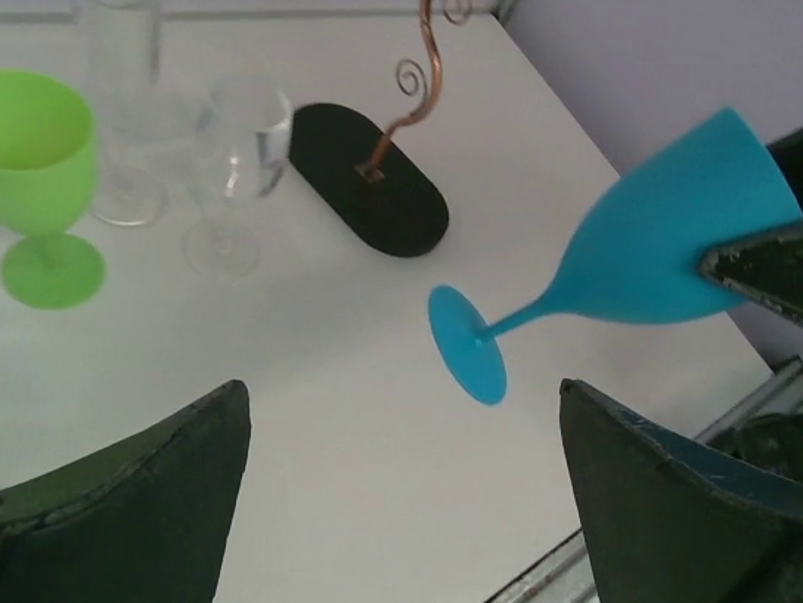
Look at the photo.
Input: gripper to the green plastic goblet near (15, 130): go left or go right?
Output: left
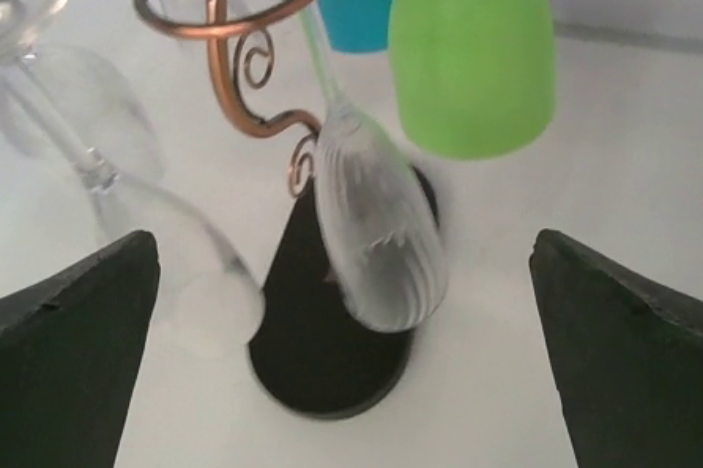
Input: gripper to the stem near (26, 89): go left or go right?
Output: left
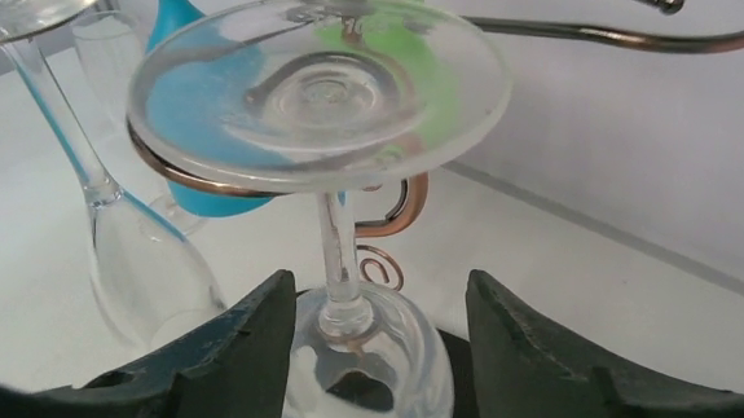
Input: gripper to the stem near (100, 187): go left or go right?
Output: left
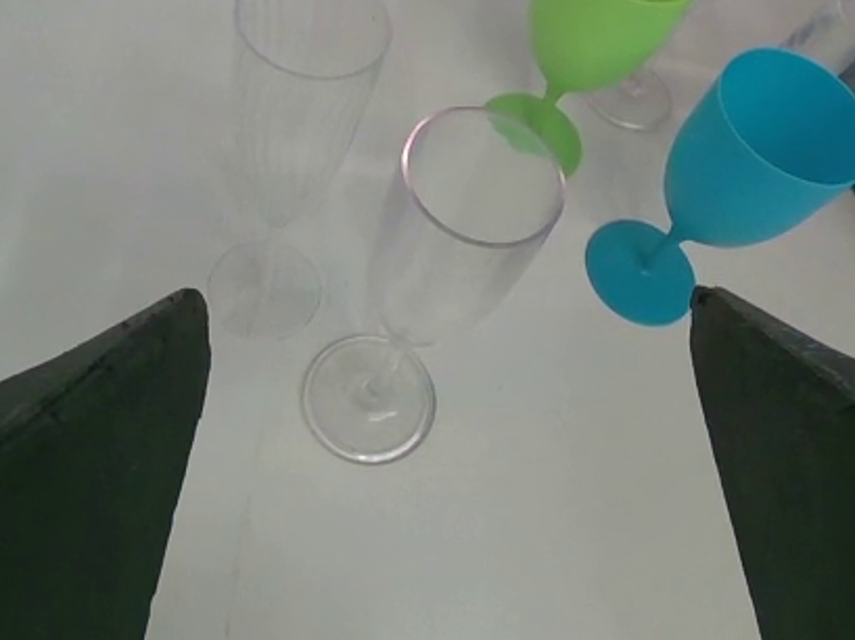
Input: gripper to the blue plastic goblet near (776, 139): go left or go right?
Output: right
